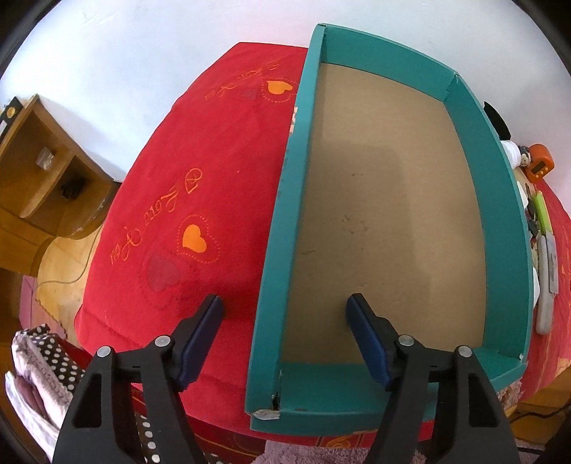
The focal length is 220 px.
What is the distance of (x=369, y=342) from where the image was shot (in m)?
0.07

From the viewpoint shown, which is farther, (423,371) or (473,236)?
(473,236)

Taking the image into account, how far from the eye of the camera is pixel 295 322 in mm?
111

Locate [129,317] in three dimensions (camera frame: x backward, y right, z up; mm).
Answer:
(-120, -110, -58)

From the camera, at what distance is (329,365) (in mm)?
102

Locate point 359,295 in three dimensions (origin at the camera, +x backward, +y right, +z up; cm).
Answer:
(-10.4, 3.8, -3.0)

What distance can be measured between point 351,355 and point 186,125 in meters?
0.22

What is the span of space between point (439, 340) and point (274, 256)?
0.419 feet

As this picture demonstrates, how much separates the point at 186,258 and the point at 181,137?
4.25 inches

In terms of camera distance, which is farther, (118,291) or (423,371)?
(118,291)

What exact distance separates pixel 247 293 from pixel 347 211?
0.251 feet

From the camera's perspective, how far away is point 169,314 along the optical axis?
0.12 meters

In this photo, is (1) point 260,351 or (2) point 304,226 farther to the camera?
(2) point 304,226

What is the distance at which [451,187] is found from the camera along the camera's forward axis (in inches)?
5.54

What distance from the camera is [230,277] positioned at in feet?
0.42

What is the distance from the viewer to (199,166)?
15.1 cm

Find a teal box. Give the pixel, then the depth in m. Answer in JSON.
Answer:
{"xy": [274, 250], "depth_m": 0.085}

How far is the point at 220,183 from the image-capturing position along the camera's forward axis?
14.6cm
